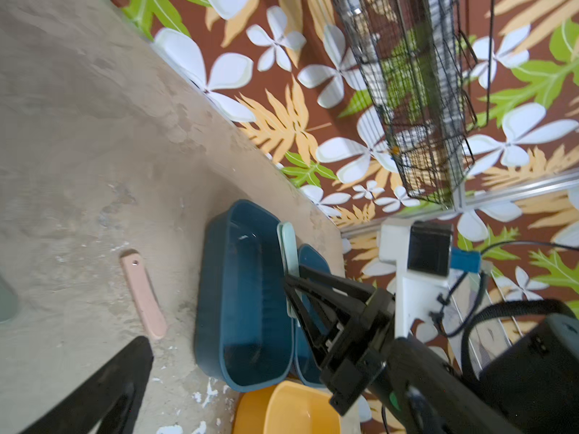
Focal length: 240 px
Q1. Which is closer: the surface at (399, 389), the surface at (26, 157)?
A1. the surface at (399, 389)

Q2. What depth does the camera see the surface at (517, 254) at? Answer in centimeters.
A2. 72.8 centimeters

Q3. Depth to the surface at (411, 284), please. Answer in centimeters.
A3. 18.6 centimeters

